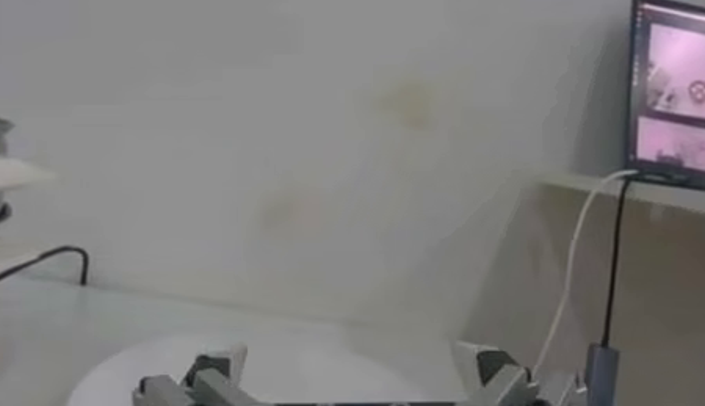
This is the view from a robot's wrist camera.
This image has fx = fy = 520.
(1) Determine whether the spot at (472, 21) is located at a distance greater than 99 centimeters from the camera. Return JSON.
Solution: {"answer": false}
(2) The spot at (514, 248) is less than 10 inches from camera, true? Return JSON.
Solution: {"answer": false}
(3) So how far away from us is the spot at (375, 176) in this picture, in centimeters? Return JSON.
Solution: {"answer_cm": 72.5}
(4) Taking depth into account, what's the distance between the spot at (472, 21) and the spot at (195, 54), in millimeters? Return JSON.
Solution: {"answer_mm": 374}
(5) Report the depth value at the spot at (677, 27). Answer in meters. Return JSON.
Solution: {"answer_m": 0.730}
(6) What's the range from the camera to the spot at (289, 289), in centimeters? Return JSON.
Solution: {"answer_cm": 72.6}
